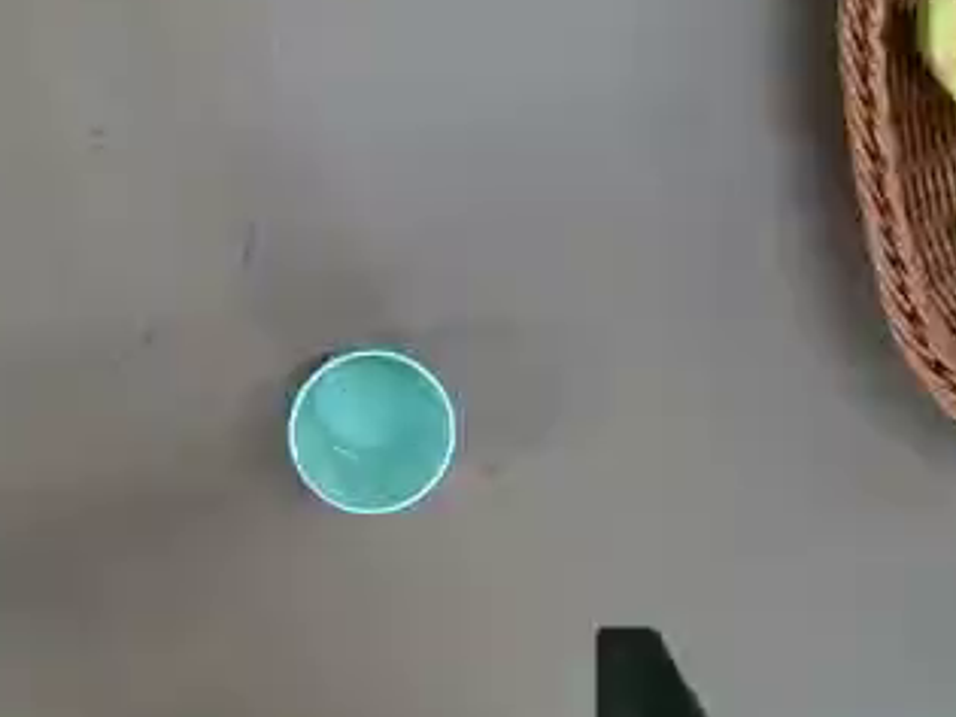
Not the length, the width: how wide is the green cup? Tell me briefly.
Close to 83 millimetres.

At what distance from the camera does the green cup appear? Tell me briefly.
Approximately 617 millimetres.

